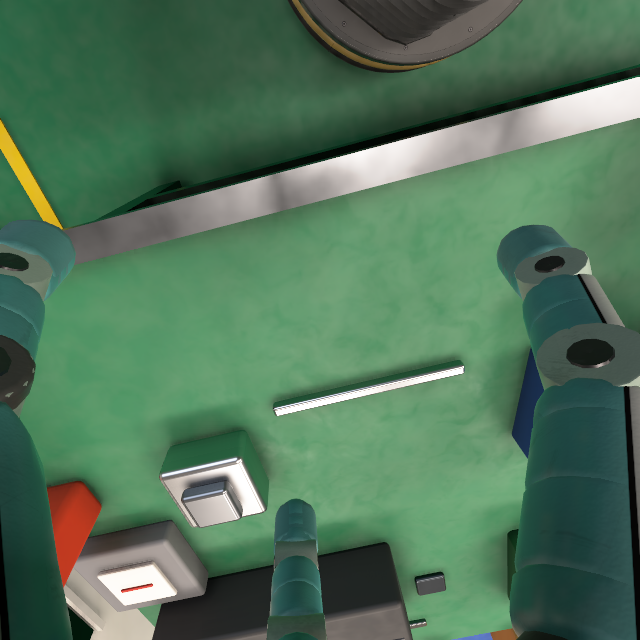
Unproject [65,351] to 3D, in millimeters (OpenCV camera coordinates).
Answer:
(-263, 32, 395)

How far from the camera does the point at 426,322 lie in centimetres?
40.5

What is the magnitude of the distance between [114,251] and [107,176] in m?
0.89

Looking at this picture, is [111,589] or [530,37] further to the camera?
[530,37]

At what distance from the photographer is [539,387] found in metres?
0.41

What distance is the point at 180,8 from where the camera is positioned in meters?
0.89

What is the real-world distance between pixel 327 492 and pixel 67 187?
107.4cm

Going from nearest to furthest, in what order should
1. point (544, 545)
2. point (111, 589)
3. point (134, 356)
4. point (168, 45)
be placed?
point (544, 545), point (134, 356), point (111, 589), point (168, 45)

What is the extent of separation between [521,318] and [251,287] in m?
0.29

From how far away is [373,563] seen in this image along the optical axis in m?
0.56

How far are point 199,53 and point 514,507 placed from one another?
3.792 feet

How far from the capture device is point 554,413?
6.4 centimetres

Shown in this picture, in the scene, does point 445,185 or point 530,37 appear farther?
point 530,37

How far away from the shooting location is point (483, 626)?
2.417 feet

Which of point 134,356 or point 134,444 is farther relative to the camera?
point 134,444

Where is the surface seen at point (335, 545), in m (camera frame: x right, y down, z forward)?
(0.024, 0.344, 0.583)

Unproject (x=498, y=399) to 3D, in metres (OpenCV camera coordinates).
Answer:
(0.216, 0.096, 0.463)

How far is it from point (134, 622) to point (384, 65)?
183.9 centimetres

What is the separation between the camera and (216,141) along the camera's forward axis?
3.372 ft

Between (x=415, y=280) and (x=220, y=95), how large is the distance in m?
0.88

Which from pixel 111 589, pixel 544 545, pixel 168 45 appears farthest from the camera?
pixel 168 45

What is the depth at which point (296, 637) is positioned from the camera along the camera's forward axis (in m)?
0.11

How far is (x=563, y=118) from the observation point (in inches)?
12.13
